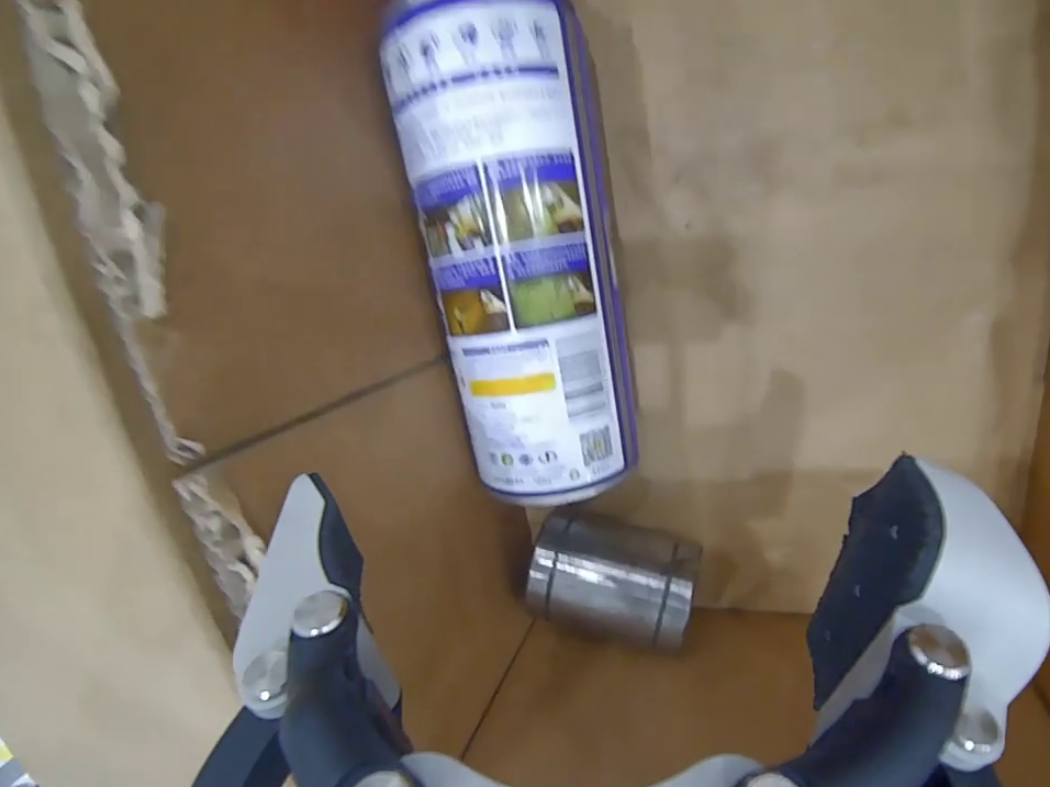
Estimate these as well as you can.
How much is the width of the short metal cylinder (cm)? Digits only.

5

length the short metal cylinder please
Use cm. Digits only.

7

